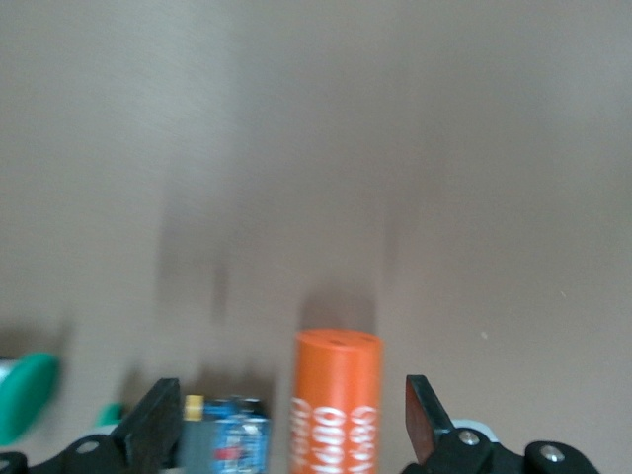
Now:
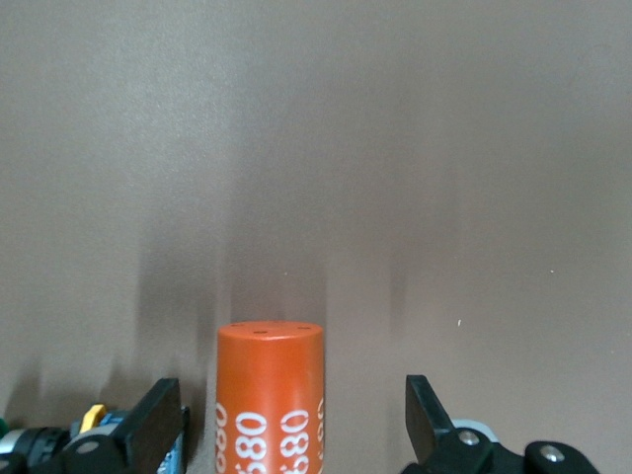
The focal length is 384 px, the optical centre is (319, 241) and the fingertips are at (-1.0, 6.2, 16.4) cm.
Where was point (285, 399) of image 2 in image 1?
[356, 397]
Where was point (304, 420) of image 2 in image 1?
[369, 414]
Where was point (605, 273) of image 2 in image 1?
[607, 295]
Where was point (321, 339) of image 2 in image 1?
[381, 348]
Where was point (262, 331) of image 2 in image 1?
[335, 340]
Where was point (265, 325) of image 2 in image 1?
[334, 334]
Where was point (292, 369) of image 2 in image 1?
[361, 373]
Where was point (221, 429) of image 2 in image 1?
[303, 419]
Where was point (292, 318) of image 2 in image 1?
[352, 327]
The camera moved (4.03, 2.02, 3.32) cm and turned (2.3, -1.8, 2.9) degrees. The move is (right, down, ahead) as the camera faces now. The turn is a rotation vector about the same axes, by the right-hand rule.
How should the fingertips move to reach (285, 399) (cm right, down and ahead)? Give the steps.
Match in image 1: (356, 397)
Lens distortion: small
With the camera's turn undone = (356, 397) rotated by (-2.3, 1.8, -2.9) degrees = (377, 413)
Shift in x = 377 - 285 = 92 px
Pixels from centre = 377 - 319 = 58 px
Depth = (focal length * move right - pixels from centre * move ahead) / shift = (384 * 4.03 - 58 * 3.32) / 92 = (1547.52 - 192.56) / 92 = 1354.96 / 92 = 14.7 cm
Right of the camera = (x - centre x) * depth / focal length = (285 - 319) * 14.7 / 384 = -1.3 cm
Down from the camera = (y - centre y) * depth / focal length = (399 - 241) * 14.7 / 384 = 6.0 cm
From the fingertips = (right, down, depth) - fingertips = (-1.3, 6.0, 14.7) - (-1.0, 6.2, 16.4) = (-0.3, -0.2, -1.7) cm
Would closing now pinch that exact spot? yes
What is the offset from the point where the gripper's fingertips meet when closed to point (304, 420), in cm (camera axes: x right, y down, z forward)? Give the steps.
Match in image 1: (369, 414)
Lens distortion: small
With the camera's turn undone = (369, 414) rotated by (-2.3, 1.8, -2.9) degrees = (392, 431)
Shift in x = 392 - 304 = 88 px
Pixels from centre = 392 - 319 = 73 px
Depth = (focal length * move right - pixels from centre * move ahead) / shift = (384 * 4.03 - 73 * 3.32) / 88 = (1547.52 - 242.36) / 88 = 1305.16 / 88 = 14.8 cm
Right of the camera = (x - centre x) * depth / focal length = (304 - 319) * 14.8 / 384 = -0.6 cm
Down from the camera = (y - centre y) * depth / focal length = (420 - 241) * 14.8 / 384 = 6.9 cm
From the fingertips = (right, down, depth) - fingertips = (-0.6, 6.9, 14.8) - (-1.0, 6.2, 16.4) = (0.4, 0.7, -1.6) cm
Would closing now pinch that exact spot? yes
